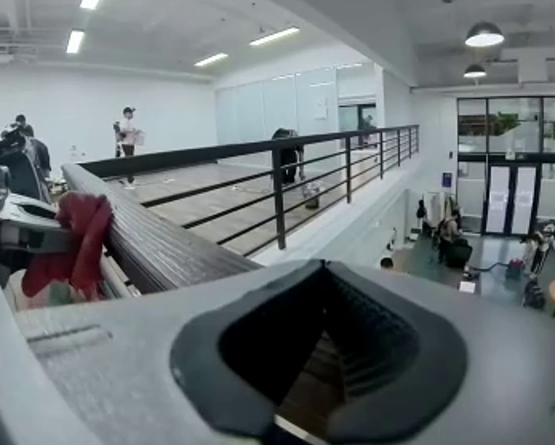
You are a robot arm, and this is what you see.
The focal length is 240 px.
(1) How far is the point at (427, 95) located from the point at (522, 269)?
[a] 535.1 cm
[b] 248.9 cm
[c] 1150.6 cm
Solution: a
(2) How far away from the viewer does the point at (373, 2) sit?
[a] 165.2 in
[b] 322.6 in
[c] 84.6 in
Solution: c
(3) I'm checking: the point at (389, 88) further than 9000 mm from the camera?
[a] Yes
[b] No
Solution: b
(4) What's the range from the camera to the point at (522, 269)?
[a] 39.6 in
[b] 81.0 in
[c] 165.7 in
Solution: c
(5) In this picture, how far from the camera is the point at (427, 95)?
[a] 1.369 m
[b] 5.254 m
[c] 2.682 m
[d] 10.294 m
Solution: b
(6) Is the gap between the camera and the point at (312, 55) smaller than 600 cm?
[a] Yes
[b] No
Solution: a
